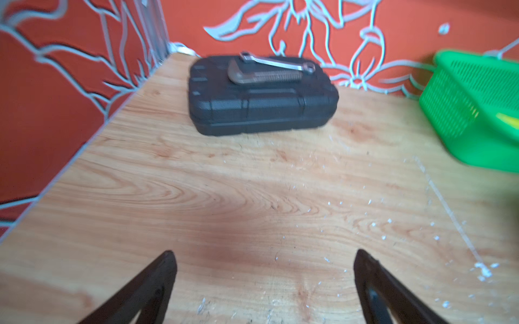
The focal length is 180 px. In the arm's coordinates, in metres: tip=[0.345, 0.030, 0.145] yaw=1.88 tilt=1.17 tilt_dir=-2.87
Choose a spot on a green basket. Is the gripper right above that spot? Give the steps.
Green basket: pixel (469, 99)
Where the gripper would land: (248, 291)
Error right in the picture ≈ 0.351 m
Error up in the picture ≈ 0.238 m
Picture right, in the arm's axes = (cos(yaw), sin(yaw)) = (cos(1.88), sin(1.88)) = (-0.304, 0.953)
Picture up, in the arm's axes = (-sin(yaw), cos(yaw)) = (-0.953, -0.304)
Move = error right × picture right + error up × picture up = 0.351 × (-0.304, 0.953) + 0.238 × (-0.953, -0.304) = (-0.334, 0.262) m
Goal = tip + move = (0.345, 0.030) + (-0.334, 0.262) = (0.011, 0.292) m
Length of the move = √((-0.334)² + 0.262²) = 0.424 m
Lined up (within 0.02 m)? 0.424 ≥ 0.02, so no
